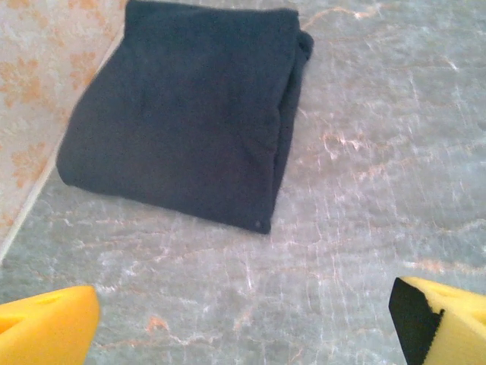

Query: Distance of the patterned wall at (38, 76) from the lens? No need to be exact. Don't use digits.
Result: Three hundred thirty-five millimetres
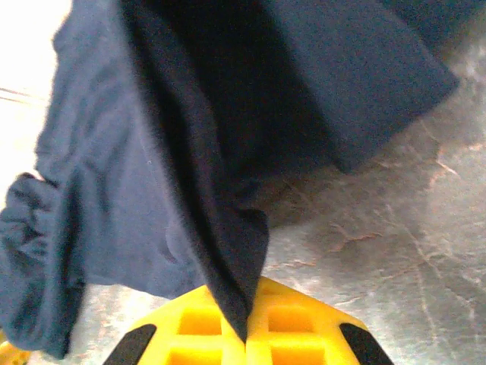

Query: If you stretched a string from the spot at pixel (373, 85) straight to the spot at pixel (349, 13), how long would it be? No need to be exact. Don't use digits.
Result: Twenty-five millimetres
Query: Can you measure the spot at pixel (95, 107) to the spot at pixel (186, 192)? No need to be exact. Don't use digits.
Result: Two hundred seventy-four millimetres
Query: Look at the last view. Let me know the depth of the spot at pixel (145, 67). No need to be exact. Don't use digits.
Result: Sixty-one millimetres
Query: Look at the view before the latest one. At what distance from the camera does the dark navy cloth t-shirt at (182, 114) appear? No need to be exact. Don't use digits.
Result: Three hundred millimetres
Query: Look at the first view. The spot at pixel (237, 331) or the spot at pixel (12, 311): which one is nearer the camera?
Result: The spot at pixel (12, 311)
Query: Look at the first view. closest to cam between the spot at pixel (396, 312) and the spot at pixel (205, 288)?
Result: The spot at pixel (396, 312)
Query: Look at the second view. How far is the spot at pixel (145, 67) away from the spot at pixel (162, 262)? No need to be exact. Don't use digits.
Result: One hundred sixty-one millimetres
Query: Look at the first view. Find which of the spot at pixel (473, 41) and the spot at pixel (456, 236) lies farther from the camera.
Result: The spot at pixel (473, 41)
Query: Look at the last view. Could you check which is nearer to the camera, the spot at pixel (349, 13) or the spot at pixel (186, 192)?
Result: The spot at pixel (186, 192)
